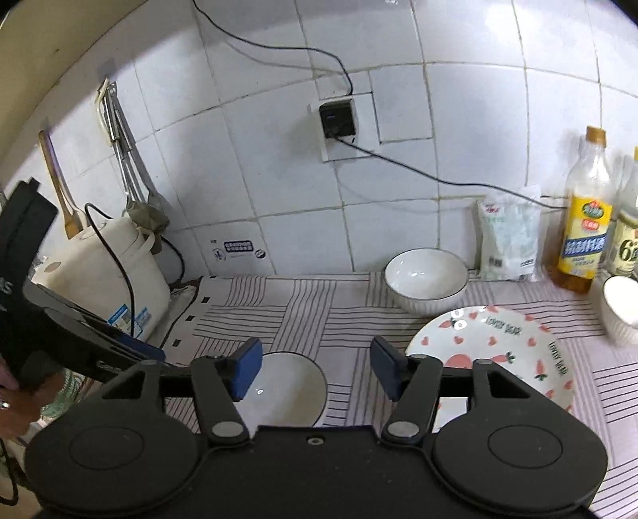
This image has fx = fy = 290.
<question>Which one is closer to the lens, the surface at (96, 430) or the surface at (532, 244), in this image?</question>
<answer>The surface at (96, 430), I think.</answer>
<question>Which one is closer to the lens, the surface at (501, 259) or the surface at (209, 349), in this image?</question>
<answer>The surface at (501, 259), I think.</answer>
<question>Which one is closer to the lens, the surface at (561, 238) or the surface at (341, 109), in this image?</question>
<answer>The surface at (341, 109), I think.</answer>
